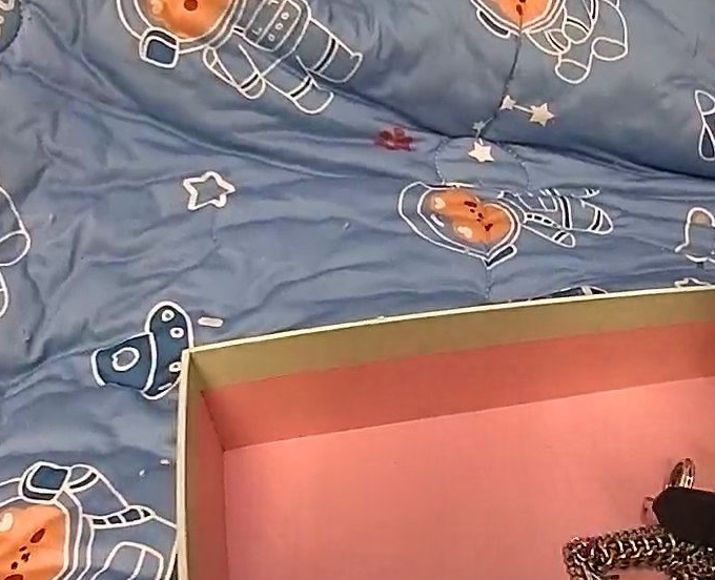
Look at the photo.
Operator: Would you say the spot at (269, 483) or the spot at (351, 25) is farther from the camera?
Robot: The spot at (351, 25)
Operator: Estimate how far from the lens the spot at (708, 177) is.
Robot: 0.371 m
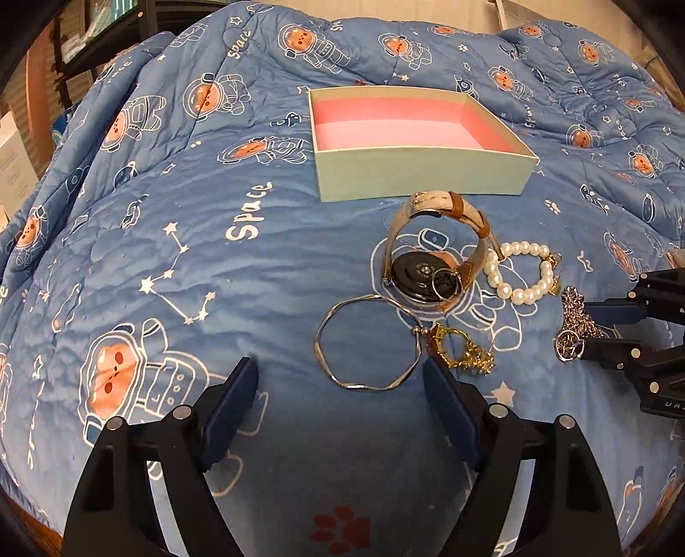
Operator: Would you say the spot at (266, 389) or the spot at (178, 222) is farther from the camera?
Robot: The spot at (178, 222)
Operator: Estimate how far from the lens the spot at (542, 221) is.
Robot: 0.182 m
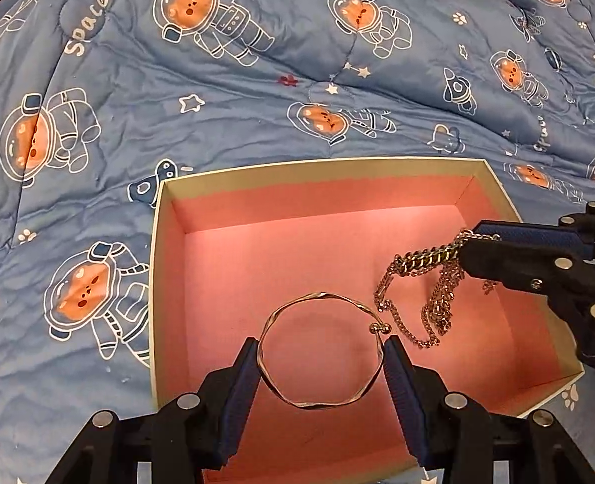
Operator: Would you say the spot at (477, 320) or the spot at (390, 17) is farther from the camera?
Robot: The spot at (390, 17)
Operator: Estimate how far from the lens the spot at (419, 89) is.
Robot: 0.316 m
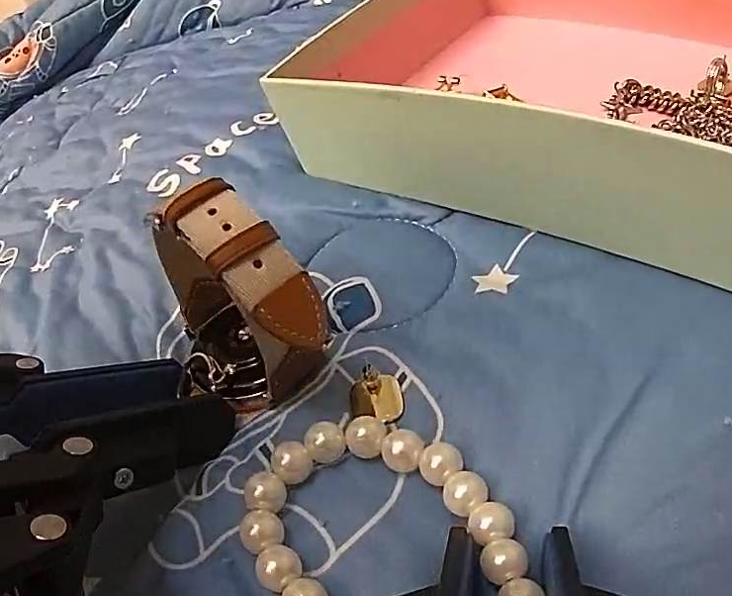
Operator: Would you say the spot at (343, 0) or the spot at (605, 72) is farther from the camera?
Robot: The spot at (343, 0)
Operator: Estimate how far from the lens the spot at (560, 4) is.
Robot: 0.273 m
